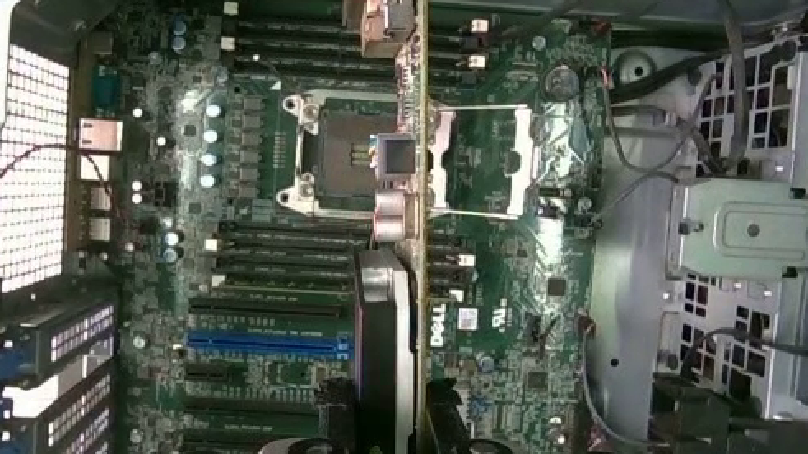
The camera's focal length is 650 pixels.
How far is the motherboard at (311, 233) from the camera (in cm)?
38.8
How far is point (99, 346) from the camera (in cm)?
36.0
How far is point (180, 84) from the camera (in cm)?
38.7
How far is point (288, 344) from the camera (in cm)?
38.7
